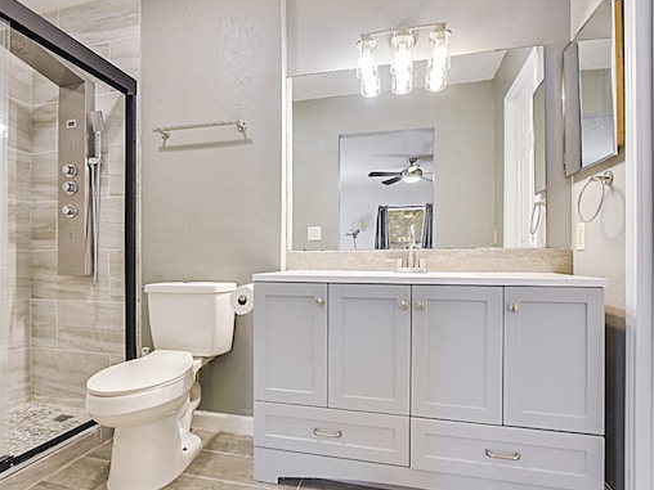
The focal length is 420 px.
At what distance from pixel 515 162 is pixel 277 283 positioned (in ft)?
4.22

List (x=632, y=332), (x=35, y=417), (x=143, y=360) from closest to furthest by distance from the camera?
(x=632, y=332) < (x=143, y=360) < (x=35, y=417)

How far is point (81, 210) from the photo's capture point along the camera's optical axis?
2.41 metres

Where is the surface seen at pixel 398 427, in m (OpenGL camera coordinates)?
(0.27, -0.69, -1.59)

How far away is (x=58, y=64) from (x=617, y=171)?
8.55 ft

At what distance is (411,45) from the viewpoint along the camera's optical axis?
212cm

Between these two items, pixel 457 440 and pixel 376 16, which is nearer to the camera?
pixel 457 440

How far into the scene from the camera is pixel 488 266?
2044mm

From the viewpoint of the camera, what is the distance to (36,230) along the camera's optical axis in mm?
2529

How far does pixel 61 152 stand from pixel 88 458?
5.63 ft

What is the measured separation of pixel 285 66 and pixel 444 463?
201cm

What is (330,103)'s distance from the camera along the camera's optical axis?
225 cm

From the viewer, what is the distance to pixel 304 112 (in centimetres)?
226

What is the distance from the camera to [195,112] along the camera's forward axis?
2338 millimetres

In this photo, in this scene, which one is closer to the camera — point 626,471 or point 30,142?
point 626,471

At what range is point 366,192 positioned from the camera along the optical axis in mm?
2228

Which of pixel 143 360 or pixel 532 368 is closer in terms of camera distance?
pixel 532 368

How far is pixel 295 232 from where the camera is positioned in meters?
2.27

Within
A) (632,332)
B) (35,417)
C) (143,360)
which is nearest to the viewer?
(632,332)

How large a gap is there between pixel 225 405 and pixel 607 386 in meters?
1.76

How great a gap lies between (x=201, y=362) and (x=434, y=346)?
1.13m

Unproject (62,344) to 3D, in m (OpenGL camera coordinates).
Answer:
(-1.62, -0.61, -2.49)

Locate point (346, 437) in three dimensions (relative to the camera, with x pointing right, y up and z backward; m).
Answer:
(0.08, -0.76, -1.64)
